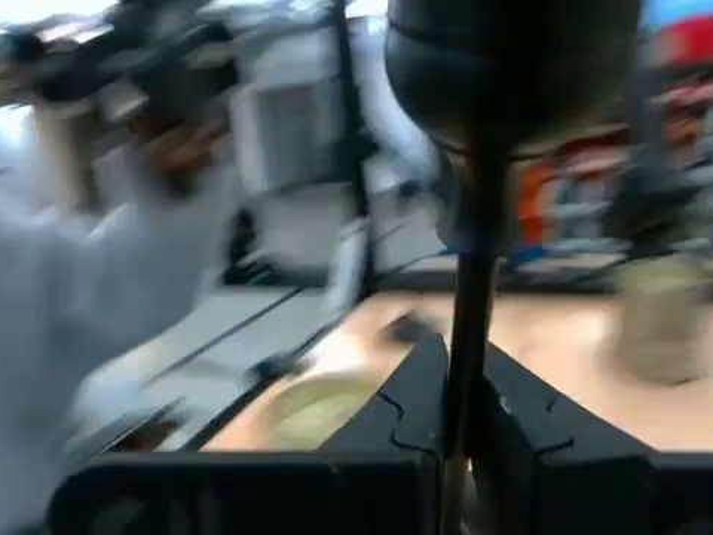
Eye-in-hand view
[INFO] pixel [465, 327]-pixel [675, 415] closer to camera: pixel [465, 327]
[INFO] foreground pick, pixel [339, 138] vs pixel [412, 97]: pixel [412, 97]
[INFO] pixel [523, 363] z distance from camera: 50.7 cm
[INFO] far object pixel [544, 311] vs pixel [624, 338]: pixel [544, 311]
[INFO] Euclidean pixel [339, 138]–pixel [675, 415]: 49.7 cm
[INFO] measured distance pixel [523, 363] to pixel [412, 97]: 48.8 cm
